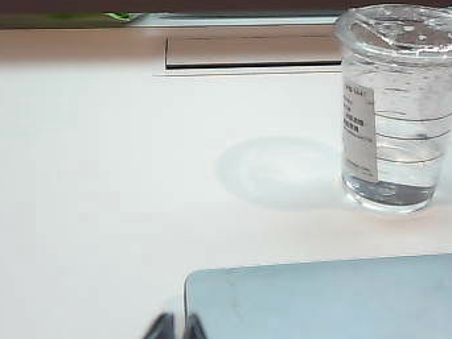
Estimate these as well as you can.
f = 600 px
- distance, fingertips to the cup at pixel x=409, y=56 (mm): 279
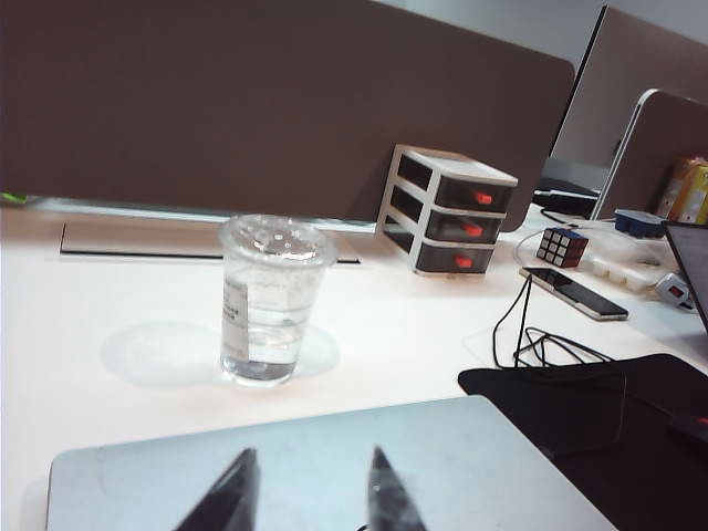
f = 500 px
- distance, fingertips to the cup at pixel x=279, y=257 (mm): 279
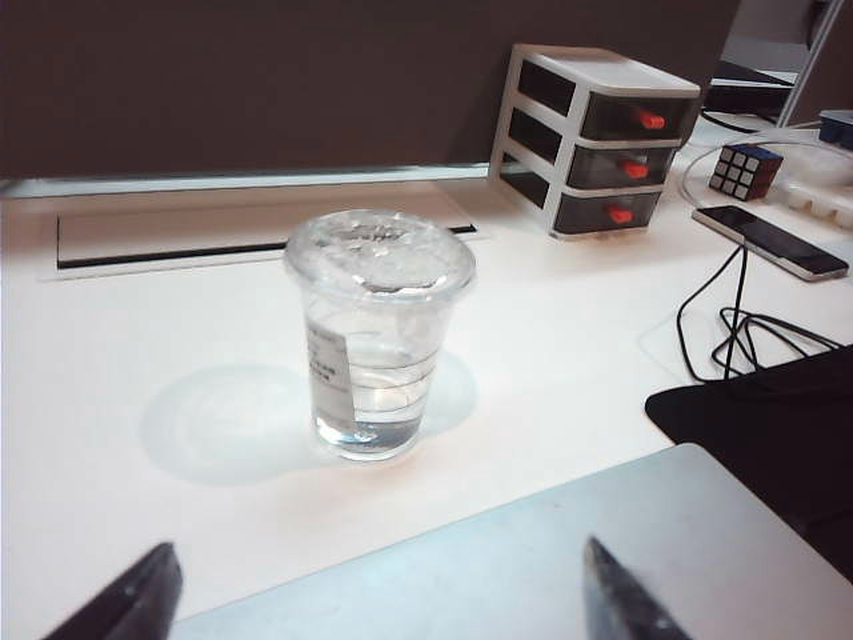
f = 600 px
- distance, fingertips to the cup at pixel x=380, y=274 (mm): 200
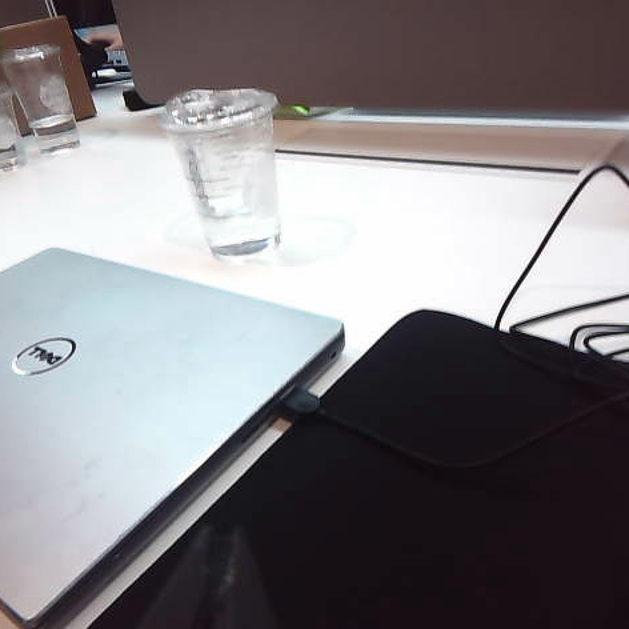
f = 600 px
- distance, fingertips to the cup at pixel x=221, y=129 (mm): 393
